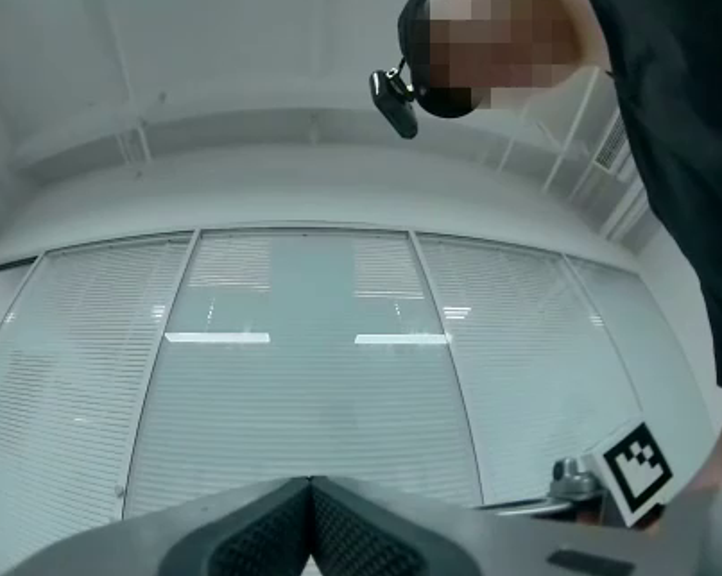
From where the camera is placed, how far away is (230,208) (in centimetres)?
133.8

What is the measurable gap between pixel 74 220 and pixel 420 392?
2208 millimetres

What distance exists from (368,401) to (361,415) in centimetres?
5.3

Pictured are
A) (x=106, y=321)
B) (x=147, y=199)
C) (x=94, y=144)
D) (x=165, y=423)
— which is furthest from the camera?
(x=94, y=144)

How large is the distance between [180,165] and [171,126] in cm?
38.3

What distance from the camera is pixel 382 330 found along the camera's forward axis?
0.997 m

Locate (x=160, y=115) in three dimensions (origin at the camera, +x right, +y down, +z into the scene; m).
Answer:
(-1.303, -1.297, 1.467)

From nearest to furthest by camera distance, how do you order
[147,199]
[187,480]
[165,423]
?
1. [187,480]
2. [165,423]
3. [147,199]

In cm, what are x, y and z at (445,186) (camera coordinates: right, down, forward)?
(56.7, -67.9, 182.9)

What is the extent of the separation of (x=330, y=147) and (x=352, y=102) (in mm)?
384

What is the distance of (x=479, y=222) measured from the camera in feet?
5.251

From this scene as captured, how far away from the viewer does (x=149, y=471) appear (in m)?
0.509

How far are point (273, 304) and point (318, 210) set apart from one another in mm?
641

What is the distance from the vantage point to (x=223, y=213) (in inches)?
51.02

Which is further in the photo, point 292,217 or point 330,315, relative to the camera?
point 292,217

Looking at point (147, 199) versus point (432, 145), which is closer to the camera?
point (147, 199)

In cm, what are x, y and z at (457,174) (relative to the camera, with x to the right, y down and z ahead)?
(72.8, -85.2, 202.1)

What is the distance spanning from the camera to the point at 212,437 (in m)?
0.628

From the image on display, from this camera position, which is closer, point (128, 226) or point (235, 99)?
point (128, 226)

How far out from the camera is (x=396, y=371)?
895 millimetres

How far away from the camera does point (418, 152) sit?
86.08 inches

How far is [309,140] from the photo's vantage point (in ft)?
6.618

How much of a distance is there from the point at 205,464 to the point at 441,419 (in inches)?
29.32
